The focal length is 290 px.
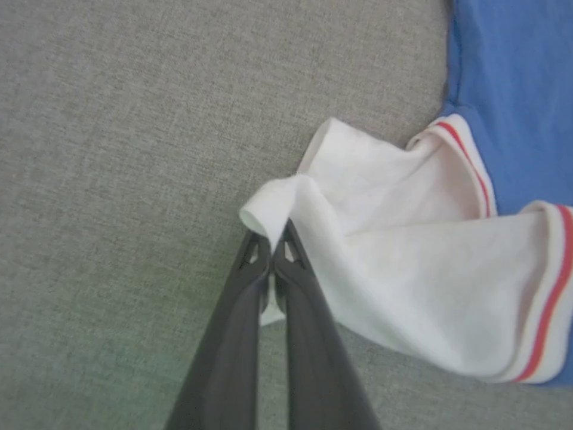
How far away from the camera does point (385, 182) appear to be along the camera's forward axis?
118 millimetres

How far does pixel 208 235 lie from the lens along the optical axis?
0.350ft

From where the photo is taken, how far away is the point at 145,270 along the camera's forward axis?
101 mm

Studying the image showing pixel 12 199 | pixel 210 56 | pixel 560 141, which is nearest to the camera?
pixel 12 199

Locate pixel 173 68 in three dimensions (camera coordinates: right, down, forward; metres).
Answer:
(-0.046, -0.061, 0.114)

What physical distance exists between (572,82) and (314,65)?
5.74 inches

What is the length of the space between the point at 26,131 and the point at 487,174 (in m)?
0.187

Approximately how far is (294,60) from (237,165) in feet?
0.186

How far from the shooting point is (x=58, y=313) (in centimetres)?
9.3

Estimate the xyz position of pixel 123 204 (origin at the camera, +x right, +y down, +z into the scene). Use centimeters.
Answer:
(-6.0, -0.4, 10.2)

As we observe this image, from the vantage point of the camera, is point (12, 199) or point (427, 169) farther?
point (427, 169)

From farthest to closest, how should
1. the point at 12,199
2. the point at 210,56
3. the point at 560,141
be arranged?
the point at 560,141 → the point at 210,56 → the point at 12,199

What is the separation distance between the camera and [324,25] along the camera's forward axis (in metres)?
0.135

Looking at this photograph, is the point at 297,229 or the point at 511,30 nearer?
the point at 297,229

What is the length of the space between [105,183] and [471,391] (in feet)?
0.539

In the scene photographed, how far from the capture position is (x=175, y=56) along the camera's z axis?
0.115 m

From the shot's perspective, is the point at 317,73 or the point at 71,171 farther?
the point at 317,73

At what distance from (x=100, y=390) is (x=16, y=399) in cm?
2.8

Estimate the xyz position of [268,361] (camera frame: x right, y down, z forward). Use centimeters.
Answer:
(-0.7, 5.3, 10.7)

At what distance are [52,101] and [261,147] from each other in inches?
3.28

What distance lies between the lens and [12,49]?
102mm

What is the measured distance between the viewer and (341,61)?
133 mm

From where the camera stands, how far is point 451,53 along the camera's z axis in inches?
5.82
